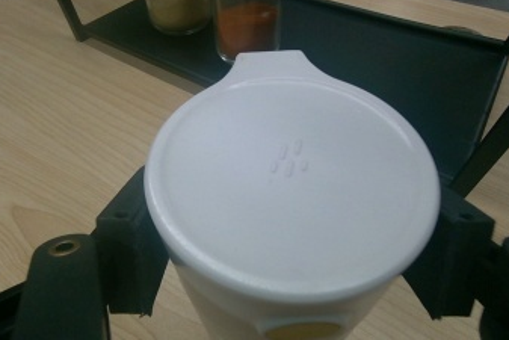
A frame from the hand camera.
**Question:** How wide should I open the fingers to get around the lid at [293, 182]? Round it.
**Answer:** 6 centimetres.

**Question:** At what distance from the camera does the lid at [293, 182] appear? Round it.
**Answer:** 7 centimetres.

